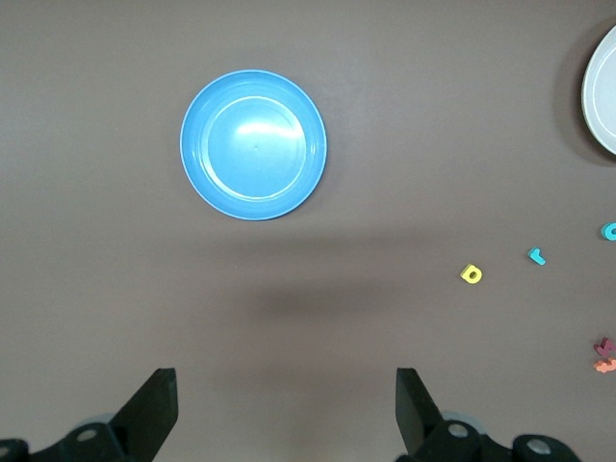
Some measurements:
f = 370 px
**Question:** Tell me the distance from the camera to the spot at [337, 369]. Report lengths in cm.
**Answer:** 58.5cm.

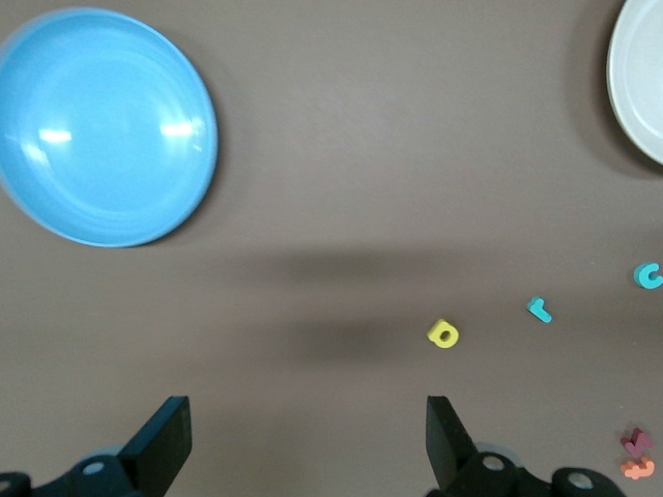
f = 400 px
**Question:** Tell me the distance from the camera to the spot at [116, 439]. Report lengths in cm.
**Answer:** 42.3cm.

